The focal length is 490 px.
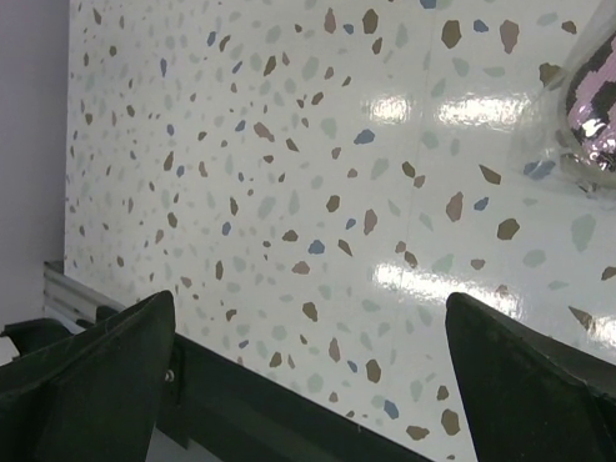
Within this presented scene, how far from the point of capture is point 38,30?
0.733 m

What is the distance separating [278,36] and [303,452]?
0.377 metres

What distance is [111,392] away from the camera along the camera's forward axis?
0.101m

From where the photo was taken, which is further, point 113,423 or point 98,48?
point 98,48

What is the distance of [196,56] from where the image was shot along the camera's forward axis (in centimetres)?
52.5

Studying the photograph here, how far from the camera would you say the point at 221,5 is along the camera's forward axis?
0.495 metres

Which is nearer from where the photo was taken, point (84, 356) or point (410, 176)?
point (84, 356)

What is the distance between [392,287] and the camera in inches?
14.85

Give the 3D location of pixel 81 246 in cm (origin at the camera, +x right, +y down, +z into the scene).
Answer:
(-33.3, 2.3, 72.5)

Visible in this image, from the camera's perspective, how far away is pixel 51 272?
790 mm

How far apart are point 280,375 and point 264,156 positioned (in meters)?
0.206

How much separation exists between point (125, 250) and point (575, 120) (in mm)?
550

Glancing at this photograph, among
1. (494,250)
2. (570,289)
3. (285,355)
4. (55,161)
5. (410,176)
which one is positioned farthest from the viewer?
(55,161)

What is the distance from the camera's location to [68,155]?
73.9 centimetres

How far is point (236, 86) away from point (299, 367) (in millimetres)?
275

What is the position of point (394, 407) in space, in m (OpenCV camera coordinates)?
(0.067, 0.138, 0.380)

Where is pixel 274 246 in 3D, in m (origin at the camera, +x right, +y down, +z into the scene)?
(-0.031, 0.015, 0.460)

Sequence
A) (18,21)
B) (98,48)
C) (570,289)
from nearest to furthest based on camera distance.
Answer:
1. (570,289)
2. (98,48)
3. (18,21)

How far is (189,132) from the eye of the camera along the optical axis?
0.540 m

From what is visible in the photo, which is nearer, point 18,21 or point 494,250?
point 494,250

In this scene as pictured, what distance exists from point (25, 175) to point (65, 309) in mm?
214

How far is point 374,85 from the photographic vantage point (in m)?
0.382

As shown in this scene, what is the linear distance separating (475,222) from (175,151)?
1.168ft
